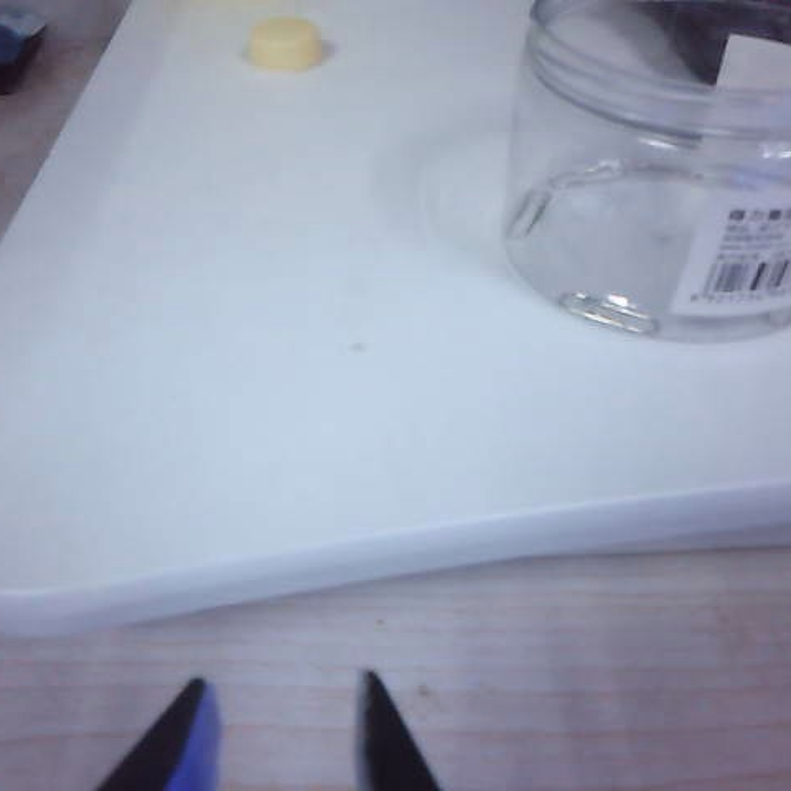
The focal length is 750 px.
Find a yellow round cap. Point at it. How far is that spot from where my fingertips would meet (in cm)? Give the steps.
Where the fingertips would meet: at (288, 697), depth: about 9.5 cm
Yellow round cap: at (284, 42), depth: about 33.4 cm
Ahead = object depth - fingertip depth = 33.4 - 9.5 = 23.9 cm
Right of the fingertips: about -2.5 cm
Down from the fingertips: about -19.6 cm
Distance = sqrt(ahead^2 + right^2 + down^2) = sqrt(23.9^2 + (-2.5)^2 + (-19.6)^2) = 31.0 cm
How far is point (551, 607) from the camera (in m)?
0.209
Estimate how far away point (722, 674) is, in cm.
19.4
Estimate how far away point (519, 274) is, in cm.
22.5
